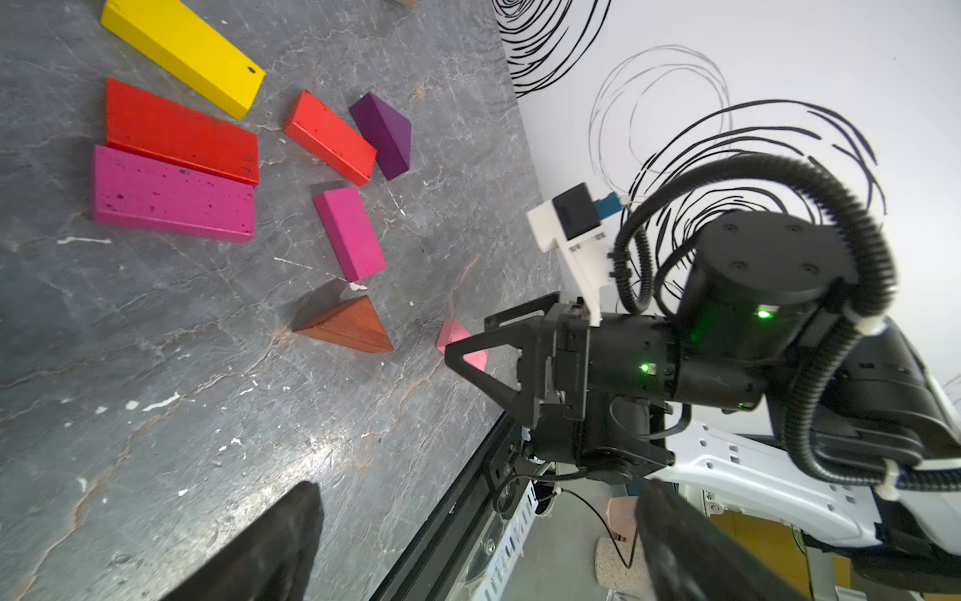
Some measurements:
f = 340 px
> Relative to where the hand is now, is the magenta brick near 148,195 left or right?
left
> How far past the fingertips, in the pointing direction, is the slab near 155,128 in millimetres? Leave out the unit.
116
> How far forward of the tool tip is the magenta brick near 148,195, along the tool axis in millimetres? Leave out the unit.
97
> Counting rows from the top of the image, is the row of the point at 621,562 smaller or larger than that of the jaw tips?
larger
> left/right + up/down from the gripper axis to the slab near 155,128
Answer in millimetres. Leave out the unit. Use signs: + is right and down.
[-153, -86]
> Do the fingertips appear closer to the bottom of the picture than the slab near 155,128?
yes
